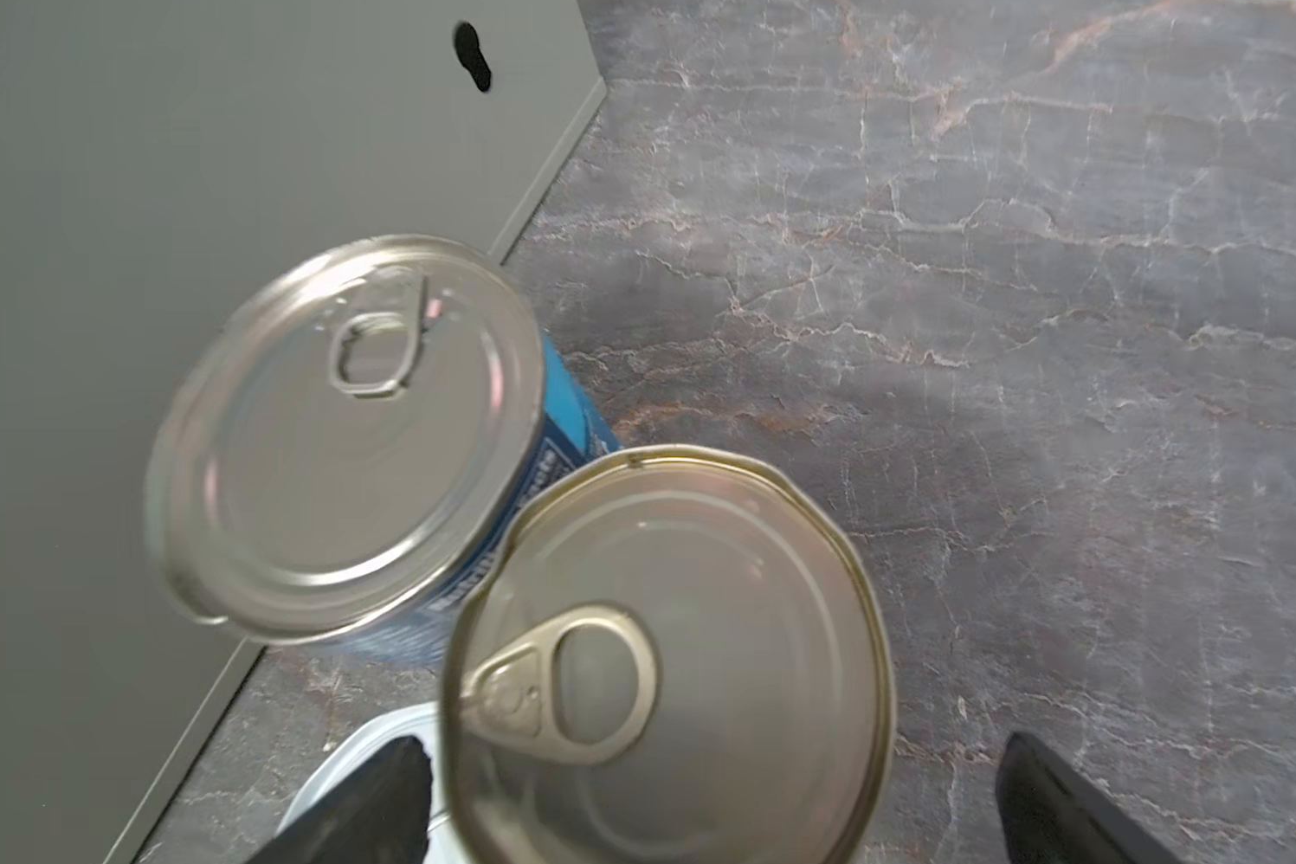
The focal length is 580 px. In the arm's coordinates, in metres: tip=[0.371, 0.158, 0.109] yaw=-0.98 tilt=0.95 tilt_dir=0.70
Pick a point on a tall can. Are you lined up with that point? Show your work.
Tall can: at (383, 409)
Spot straight below the gripper: (706, 777)
Error right in the picture ≈ -0.067 m
Error up in the picture ≈ 0.064 m
Picture right, in the arm's axes = (cos(yaw), sin(yaw)) = (cos(-0.98), sin(-0.98)) = (0.557, -0.830)
Picture up, in the arm's axes = (-sin(yaw), cos(yaw)) = (0.830, 0.557)
Move = error right * picture right + error up * picture up = -0.067 * (0.557, -0.830) + 0.064 * (0.830, 0.557) = (0.016, 0.091) m
New position = tip + move = (0.371, 0.158) + (0.016, 0.091) = (0.387, 0.249) m
Length of the move = sqrt(0.016^2 + 0.091^2) = 0.092 m
Lined up (within 0.02 m)? 0.092 >= 0.02, so no
